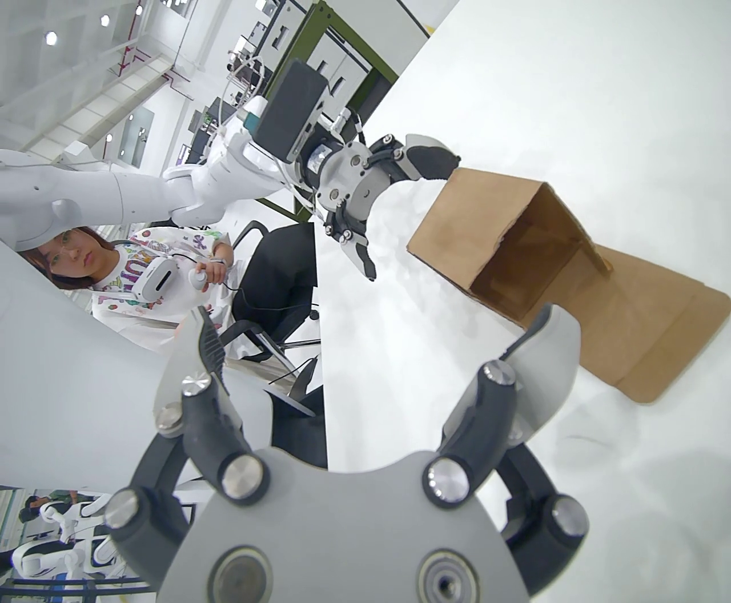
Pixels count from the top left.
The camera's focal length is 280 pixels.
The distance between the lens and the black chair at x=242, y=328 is 32 inches.
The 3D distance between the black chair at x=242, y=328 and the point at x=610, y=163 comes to 33 inches.
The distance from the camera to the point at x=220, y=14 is 175 inches.
